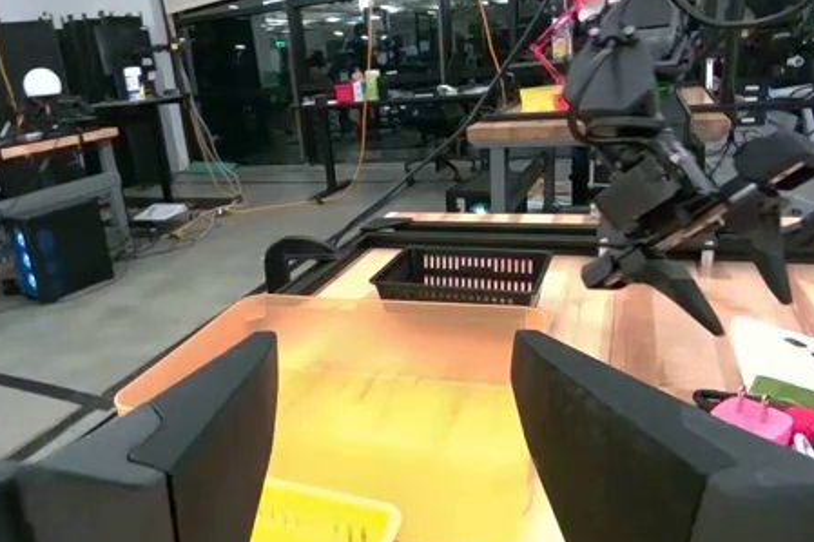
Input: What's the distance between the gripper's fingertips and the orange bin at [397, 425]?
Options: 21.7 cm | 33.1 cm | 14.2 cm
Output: 33.1 cm
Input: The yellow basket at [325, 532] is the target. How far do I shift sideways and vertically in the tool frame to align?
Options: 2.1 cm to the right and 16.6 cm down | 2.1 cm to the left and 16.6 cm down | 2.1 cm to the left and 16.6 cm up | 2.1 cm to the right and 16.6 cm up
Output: 2.1 cm to the left and 16.6 cm down
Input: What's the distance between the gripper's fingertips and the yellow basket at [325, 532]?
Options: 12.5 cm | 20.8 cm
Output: 20.8 cm
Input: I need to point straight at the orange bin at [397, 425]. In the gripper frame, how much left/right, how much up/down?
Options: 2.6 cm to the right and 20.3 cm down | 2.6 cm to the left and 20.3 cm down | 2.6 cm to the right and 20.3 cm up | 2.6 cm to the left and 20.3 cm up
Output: 2.6 cm to the right and 20.3 cm down
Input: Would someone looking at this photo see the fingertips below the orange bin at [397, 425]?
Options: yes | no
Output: no
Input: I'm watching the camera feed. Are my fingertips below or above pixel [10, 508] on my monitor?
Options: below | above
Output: above
